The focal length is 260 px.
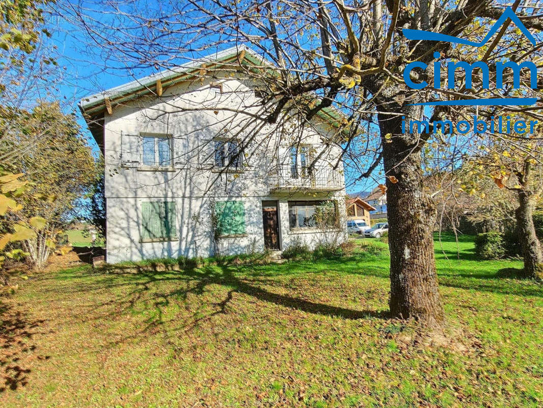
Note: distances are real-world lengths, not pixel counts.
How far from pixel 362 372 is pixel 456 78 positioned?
452cm

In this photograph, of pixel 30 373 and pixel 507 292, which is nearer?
pixel 30 373

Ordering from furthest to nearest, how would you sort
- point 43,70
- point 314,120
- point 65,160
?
point 314,120, point 65,160, point 43,70

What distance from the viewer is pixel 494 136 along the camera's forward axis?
3.75 metres

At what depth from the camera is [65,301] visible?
5.96 metres

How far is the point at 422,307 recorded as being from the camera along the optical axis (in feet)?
12.7

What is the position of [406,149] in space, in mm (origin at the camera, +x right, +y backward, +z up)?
(2102, -4000, 843)

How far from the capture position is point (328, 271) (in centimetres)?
878

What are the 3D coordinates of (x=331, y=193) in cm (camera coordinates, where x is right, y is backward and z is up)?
(323, -1387, 59)

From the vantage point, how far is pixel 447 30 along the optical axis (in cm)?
359

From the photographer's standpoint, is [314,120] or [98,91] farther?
[314,120]

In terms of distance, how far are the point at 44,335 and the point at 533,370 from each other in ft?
23.6

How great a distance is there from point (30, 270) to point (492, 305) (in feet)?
44.6

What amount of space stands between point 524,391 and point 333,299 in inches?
131

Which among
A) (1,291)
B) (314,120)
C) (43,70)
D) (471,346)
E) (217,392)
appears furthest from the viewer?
(314,120)

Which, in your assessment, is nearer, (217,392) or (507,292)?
(217,392)

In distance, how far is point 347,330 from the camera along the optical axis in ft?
13.9

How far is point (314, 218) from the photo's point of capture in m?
13.7

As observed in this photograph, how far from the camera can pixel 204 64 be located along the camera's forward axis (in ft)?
12.0

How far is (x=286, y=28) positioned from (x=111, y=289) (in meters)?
7.30

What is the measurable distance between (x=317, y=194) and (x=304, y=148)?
5648 mm

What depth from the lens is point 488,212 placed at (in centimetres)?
1240

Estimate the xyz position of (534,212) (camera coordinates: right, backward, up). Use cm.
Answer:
(1106, -1084, -38)
